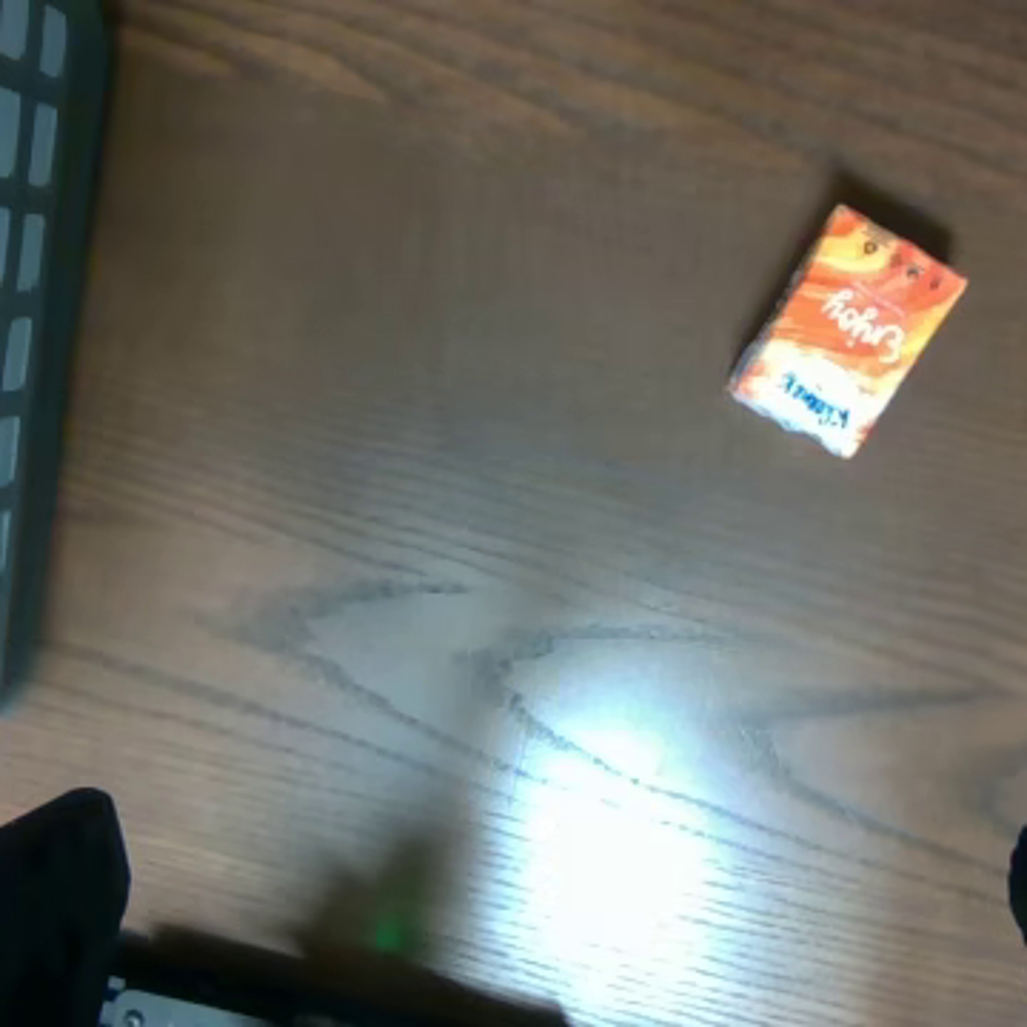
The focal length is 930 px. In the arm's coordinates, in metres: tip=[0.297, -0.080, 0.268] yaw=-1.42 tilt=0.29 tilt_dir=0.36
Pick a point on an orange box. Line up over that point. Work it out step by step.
Orange box: at (874, 295)
Where the gripper would land: (608, 480)
Gap right in the picture ≈ 0.089 m
Gap up in the picture ≈ 0.069 m
Picture right, in the arm's axes = (cos(yaw), sin(yaw)) = (cos(-1.42), sin(-1.42)) = (0.150, -0.989)
Picture up, in the arm's axes = (-sin(yaw), cos(yaw)) = (0.989, 0.150)
Move = gap right × picture right + gap up × picture up = 0.089 × (0.150, -0.989) + 0.069 × (0.989, 0.150) = (0.082, -0.078) m
Goal = tip + move = (0.297, -0.080) + (0.082, -0.078) = (0.379, -0.158) m
Distance to move = √(0.082² + (-0.078)²) = 0.113 m
Lined up already (within 0.02 m)? 0.113 ≥ 0.02, so no
